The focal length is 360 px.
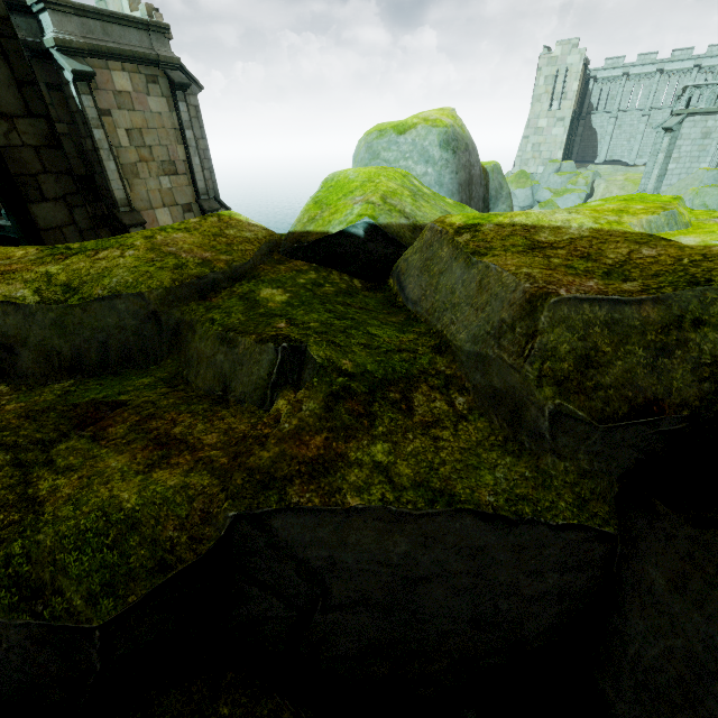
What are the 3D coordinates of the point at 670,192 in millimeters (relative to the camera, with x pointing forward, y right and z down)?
(21219, 18401, -9847)

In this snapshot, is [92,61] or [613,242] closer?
[613,242]

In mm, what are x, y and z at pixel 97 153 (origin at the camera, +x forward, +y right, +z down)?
(12891, -9406, -7392)

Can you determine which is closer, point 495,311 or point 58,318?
point 495,311

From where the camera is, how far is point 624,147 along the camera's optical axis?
5097 centimetres

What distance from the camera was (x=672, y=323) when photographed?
4.97ft

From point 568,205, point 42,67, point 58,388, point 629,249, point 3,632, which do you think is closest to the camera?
point 3,632

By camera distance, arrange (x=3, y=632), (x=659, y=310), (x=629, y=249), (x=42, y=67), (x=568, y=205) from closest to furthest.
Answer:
(x=3, y=632) < (x=659, y=310) < (x=629, y=249) < (x=42, y=67) < (x=568, y=205)

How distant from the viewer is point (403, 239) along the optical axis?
3.34 metres

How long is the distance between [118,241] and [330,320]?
2.21 meters

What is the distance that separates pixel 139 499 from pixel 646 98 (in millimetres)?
70468

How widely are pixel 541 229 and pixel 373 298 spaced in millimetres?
1350

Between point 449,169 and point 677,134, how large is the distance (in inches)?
1094

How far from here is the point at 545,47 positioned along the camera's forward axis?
42656 mm

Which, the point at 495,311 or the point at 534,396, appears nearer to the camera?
the point at 534,396

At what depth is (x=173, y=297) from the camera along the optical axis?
2.70m

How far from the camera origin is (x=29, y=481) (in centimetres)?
157

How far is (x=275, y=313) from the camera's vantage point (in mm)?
2553

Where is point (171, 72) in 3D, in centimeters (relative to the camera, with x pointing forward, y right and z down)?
(1427, -747, -1140)

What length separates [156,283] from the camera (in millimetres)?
2664

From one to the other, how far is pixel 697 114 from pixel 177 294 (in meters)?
33.6

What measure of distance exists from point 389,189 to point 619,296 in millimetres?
2858

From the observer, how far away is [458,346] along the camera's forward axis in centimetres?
201
